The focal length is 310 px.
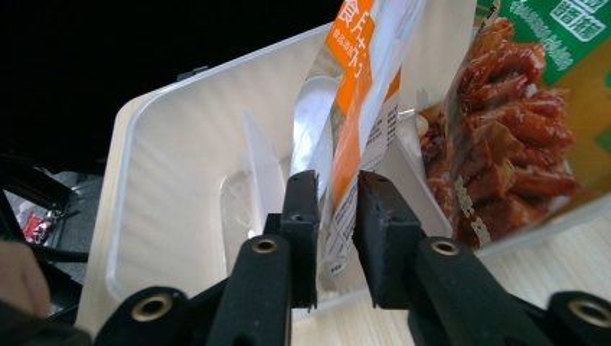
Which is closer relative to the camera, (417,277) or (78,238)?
(417,277)

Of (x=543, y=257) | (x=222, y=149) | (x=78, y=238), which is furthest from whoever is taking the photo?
(x=78, y=238)

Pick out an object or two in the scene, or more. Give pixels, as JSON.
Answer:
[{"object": "clear plastic bin", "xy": [179, 179]}]

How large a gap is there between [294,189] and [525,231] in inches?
3.49

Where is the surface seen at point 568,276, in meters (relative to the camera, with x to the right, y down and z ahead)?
(0.145, 0.057, 0.171)

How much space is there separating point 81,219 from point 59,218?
0.103 meters

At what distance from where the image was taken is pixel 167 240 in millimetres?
180

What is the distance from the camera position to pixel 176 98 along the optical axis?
0.201 meters

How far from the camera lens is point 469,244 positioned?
0.148 m

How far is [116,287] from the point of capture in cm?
13.4

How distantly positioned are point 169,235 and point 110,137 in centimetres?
101.7

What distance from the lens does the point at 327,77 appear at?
0.175 m

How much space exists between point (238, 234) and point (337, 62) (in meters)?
0.143

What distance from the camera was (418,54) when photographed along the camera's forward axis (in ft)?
0.716

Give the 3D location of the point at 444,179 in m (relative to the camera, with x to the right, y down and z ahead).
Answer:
(0.085, 0.004, 0.191)

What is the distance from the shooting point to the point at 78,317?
0.234 meters

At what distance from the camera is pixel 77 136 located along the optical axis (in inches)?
39.10

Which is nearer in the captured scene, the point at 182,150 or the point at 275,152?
the point at 182,150
